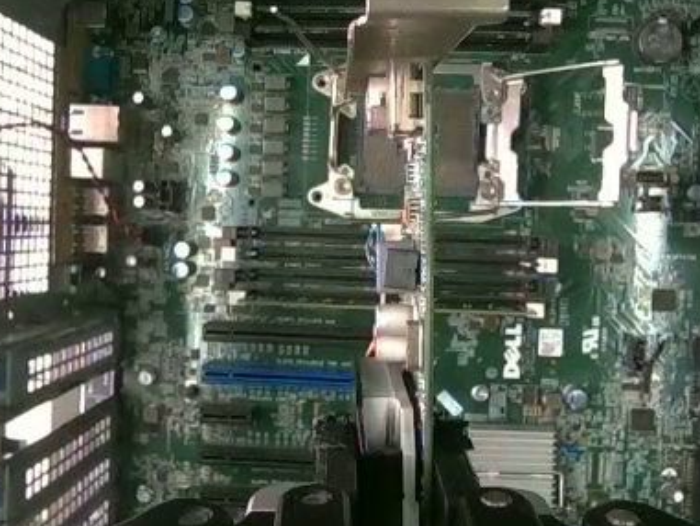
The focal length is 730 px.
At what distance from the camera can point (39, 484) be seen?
0.925ft

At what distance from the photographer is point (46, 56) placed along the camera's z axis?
0.31 m

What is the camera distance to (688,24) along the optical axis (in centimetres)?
33.8

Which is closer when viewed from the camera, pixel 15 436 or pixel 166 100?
pixel 15 436

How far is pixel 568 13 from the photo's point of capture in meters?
0.34

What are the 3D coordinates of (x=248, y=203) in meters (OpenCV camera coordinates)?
(-0.050, -0.029, 0.355)

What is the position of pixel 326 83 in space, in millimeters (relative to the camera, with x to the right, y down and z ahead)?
(-12, -88, 351)

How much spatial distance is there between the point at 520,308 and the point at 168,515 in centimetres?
26.5

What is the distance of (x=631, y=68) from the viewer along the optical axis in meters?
0.34

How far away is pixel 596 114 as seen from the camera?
0.34 meters

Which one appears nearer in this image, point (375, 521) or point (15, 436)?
point (375, 521)

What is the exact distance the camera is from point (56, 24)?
316 millimetres

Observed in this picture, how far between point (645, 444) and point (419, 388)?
0.812ft

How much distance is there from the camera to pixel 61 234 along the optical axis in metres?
0.33

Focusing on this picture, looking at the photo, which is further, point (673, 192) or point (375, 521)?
point (673, 192)

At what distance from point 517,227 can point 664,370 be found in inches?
3.86

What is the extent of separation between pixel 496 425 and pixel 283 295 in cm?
12.0

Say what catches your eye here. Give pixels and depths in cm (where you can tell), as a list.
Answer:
- CPU socket (458, 140): 34.6 cm
- gpu (405, 333)
